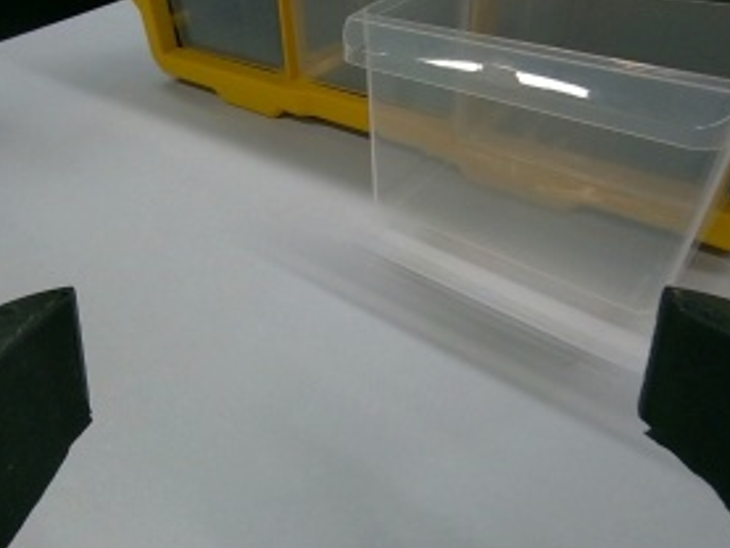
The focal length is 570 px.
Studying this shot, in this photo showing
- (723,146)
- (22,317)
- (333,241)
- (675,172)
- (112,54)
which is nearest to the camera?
(22,317)

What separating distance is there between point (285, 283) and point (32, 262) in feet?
0.41

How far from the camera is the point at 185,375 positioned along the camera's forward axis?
0.21 metres

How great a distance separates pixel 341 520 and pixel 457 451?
0.04m

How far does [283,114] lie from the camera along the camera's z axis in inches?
14.49

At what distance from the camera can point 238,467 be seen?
0.18 meters

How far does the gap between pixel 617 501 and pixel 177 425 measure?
0.14m

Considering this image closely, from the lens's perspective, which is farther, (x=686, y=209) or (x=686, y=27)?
(x=686, y=27)

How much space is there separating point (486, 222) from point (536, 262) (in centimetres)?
2.9

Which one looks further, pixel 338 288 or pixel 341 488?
pixel 338 288

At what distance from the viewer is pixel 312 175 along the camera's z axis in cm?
31.0

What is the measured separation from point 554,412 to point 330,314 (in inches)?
3.46

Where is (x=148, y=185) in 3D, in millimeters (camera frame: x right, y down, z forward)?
(-121, -49, 310)

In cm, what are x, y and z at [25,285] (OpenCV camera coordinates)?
(-15.6, 0.6, 24.8)

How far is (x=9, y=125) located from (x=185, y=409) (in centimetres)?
30.4

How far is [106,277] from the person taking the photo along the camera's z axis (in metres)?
0.25

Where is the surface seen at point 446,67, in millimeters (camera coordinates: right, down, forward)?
(24, -61, 172)

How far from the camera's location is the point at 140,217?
28.6 cm

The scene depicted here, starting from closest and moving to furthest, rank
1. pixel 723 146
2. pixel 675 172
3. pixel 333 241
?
1. pixel 723 146
2. pixel 675 172
3. pixel 333 241

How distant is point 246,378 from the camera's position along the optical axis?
8.08 inches

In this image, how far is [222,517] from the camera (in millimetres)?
166

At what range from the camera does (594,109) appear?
151 millimetres

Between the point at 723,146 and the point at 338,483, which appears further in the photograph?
the point at 338,483
